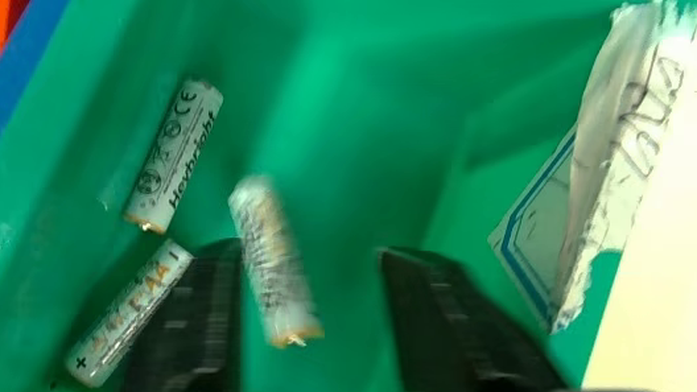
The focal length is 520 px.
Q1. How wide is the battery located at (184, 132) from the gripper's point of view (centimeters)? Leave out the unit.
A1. 1.3

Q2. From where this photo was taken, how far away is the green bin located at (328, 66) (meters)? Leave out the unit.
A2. 0.175

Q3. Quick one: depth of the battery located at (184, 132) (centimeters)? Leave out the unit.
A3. 15.3

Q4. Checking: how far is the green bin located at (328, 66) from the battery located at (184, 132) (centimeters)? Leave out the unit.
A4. 5.7

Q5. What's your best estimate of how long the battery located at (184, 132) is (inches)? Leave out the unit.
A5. 1.8

